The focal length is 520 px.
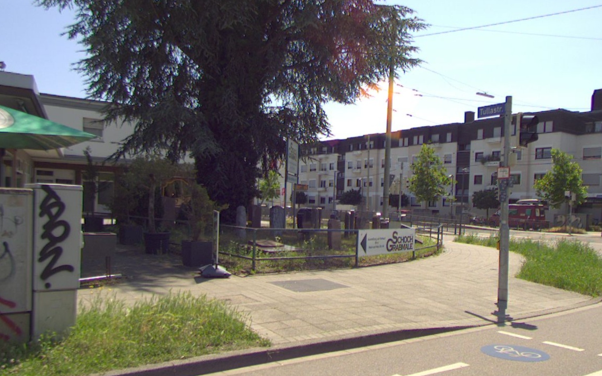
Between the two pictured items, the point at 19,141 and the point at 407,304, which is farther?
the point at 19,141

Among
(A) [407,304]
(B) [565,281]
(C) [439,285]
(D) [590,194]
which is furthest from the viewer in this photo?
(D) [590,194]

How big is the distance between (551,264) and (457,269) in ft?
7.35

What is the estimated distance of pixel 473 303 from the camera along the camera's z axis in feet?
28.2

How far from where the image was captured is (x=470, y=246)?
70.3ft

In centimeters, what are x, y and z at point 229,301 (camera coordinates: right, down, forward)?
(-91, 140, 661)

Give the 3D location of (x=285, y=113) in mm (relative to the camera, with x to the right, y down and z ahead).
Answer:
(-586, -2814, 21007)

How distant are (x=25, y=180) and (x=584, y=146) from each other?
5490cm

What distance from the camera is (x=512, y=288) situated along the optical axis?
10.2 meters

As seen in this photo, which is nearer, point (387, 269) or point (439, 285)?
point (439, 285)

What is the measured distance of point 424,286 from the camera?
31.9ft

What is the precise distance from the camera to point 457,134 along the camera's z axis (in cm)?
6793

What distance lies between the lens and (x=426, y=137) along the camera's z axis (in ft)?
234

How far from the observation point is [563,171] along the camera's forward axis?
152ft

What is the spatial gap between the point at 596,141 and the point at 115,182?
186ft

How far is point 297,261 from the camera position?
10640mm

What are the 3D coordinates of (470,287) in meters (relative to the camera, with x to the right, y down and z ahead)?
(3.29, 1.85, 9.97)

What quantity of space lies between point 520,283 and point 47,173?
3398cm

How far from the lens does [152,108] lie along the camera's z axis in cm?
1825

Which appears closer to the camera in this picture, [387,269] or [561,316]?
[561,316]

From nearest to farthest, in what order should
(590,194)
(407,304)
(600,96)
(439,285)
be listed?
(407,304)
(439,285)
(590,194)
(600,96)

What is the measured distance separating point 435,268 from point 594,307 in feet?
12.2

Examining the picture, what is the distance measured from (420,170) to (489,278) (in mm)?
50256
